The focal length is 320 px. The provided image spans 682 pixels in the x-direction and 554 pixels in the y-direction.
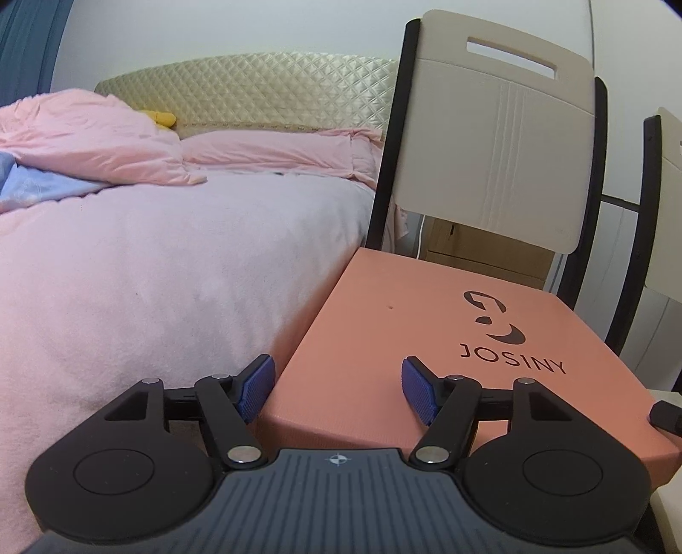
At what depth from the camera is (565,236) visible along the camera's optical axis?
0.38 m

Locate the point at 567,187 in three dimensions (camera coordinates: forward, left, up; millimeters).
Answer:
(361, -334, 144)

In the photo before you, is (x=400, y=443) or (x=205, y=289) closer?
(x=400, y=443)

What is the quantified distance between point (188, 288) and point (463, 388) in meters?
0.14

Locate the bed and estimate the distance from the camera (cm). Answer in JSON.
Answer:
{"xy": [149, 264], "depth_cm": 16.1}

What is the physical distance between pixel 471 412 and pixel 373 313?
15.8 cm

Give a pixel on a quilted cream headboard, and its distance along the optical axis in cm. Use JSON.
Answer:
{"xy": [256, 90], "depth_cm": 109.7}

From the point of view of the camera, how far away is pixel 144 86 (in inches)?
46.26

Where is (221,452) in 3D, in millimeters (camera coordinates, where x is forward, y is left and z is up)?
(61, 26, -37)

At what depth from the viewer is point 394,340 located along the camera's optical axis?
0.20 m

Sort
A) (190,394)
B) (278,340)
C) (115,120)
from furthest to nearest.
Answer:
(115,120)
(278,340)
(190,394)

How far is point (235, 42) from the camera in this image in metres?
1.12

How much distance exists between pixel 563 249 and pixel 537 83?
0.26m

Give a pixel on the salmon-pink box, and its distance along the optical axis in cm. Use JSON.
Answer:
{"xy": [426, 333], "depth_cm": 21.8}

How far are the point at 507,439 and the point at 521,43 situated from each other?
541 millimetres

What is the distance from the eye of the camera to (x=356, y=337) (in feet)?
0.66

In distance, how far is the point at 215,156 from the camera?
0.82m

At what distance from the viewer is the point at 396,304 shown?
0.26m

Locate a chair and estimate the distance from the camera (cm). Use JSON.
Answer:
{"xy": [490, 141], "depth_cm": 37.6}

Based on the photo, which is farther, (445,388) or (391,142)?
(391,142)

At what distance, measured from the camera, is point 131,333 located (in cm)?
11.5
